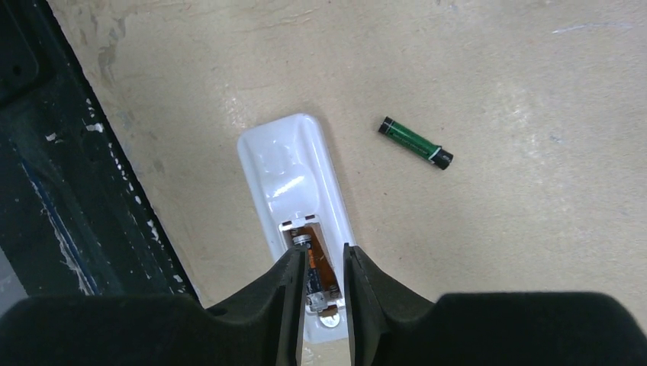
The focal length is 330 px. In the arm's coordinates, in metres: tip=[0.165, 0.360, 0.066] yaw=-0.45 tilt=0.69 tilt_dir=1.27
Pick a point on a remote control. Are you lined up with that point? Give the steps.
Remote control: at (294, 171)
Where the gripper would land if lowered vertically: (333, 227)
Error right in the image ≈ -0.021 m
Error up in the image ≈ 0.031 m
Image right, in the arm's axes = (cos(yaw), sin(yaw)) = (cos(-0.45), sin(-0.45)) = (0.900, -0.435)
Image up, in the arm's axes = (-sin(yaw), cos(yaw)) = (0.435, 0.900)
Move = error right · image right + error up · image up = -0.021 · (0.900, -0.435) + 0.031 · (0.435, 0.900) = (-0.005, 0.037) m
Target = tip + move = (0.165, 0.360) + (-0.005, 0.037) = (0.160, 0.397) m
Distance to move = √((-0.005)² + 0.037²) = 0.037 m
Lined up (within 0.02 m)? 0.037 ≥ 0.02, so no
